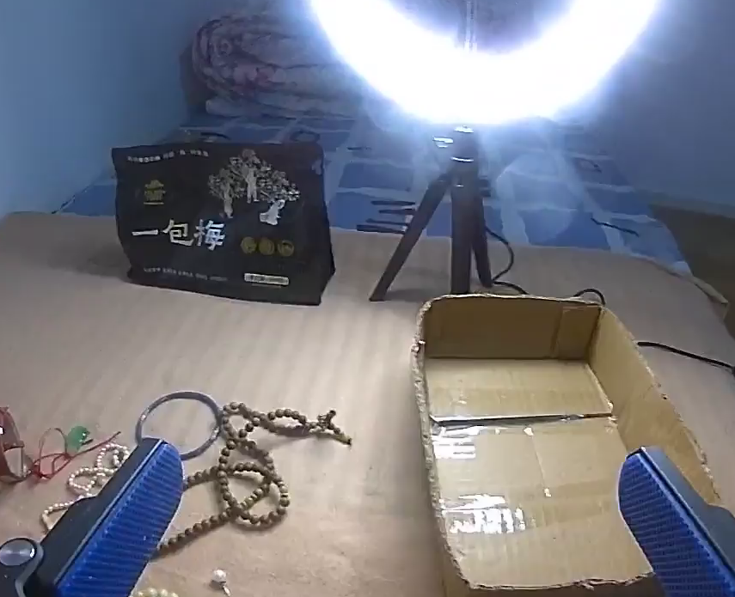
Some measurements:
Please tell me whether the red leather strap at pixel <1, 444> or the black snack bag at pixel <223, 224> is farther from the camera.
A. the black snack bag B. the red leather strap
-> A.
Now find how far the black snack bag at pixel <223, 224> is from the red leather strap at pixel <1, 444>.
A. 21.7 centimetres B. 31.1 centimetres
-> B.
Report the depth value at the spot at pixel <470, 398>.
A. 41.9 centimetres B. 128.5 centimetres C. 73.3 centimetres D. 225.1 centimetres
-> A.
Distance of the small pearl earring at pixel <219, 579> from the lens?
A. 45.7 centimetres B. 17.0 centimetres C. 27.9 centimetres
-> C.
